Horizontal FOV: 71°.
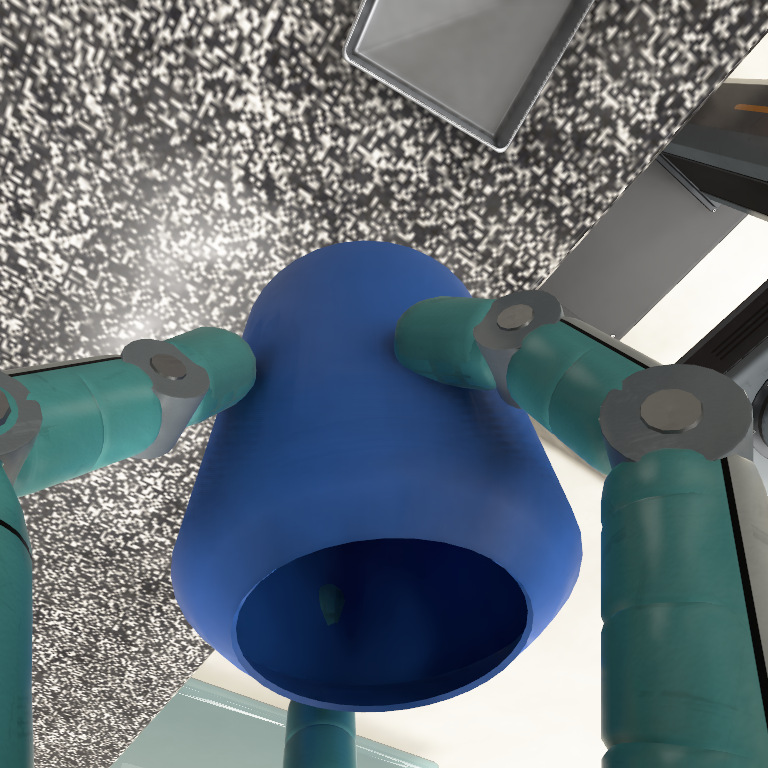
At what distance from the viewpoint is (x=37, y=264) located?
1.451 feet

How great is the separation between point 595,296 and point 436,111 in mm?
894

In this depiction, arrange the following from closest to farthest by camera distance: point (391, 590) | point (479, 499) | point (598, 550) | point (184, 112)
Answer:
point (479, 499) < point (391, 590) < point (184, 112) < point (598, 550)

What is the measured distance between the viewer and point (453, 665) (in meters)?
0.143

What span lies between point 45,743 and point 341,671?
96.0cm

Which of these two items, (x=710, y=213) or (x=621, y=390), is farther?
(x=710, y=213)

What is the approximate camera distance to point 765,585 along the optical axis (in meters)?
0.053

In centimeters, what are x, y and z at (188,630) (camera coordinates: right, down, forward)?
(-25.0, 31.5, 68.7)

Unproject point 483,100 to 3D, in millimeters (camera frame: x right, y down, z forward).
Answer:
(71, -203, 386)

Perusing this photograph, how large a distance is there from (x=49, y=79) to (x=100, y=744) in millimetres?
906

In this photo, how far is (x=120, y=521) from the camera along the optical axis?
589 millimetres

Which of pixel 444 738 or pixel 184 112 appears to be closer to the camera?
pixel 184 112

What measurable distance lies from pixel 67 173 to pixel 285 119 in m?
0.172

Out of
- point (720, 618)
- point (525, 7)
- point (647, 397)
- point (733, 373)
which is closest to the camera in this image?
point (720, 618)

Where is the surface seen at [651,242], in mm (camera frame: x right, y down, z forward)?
(547, -289, 1101)

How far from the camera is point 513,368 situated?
0.091 meters

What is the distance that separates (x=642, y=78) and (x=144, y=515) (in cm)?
60.7

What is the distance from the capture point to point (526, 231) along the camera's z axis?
0.438 m

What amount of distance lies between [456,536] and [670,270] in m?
1.222

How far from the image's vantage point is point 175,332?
476 mm

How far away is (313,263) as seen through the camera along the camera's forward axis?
168mm

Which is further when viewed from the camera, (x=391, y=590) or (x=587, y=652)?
(x=587, y=652)

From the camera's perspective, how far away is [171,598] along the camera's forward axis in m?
0.655
